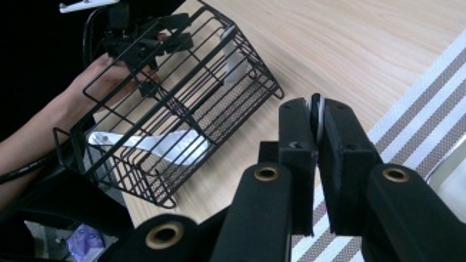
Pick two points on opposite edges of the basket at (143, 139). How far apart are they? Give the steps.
Real span ~ 19.7 cm
Edges: (85, 177), (236, 26)
Apparent span = sqrt((236 - 85)**2 + (177 - 26)**2) = 214 px
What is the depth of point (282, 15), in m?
0.495
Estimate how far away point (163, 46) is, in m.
0.430
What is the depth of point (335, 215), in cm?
7.8
